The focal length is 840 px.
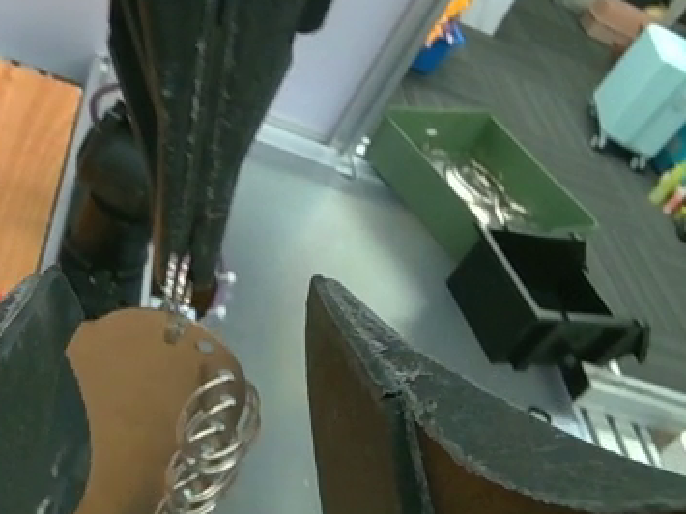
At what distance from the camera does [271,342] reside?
69.4cm

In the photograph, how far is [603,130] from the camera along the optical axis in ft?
12.630

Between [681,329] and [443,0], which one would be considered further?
[681,329]

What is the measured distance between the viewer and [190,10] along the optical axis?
0.170m

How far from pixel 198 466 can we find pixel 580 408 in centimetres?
68.9

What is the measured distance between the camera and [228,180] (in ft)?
0.612

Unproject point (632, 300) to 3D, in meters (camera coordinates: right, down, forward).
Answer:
(0.918, 0.132, 2.947)

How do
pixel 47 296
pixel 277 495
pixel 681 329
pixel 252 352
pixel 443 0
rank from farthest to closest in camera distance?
1. pixel 681 329
2. pixel 443 0
3. pixel 252 352
4. pixel 277 495
5. pixel 47 296

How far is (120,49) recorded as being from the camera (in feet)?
0.705

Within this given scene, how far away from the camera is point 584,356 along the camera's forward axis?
2.803 ft

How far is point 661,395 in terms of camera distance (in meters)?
0.887

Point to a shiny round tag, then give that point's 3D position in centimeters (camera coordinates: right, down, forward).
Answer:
(126, 426), at (-5.1, 4.0, 19.5)

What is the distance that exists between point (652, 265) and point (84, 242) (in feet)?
9.515

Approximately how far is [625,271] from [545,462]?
3.147m

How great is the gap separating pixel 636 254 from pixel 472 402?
3.303 metres

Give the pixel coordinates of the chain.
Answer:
(198, 484)

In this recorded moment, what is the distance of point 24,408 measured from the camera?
107mm

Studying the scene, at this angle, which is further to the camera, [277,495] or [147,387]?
[277,495]

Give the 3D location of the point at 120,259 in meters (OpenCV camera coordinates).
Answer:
(-0.171, 0.003, 0.625)
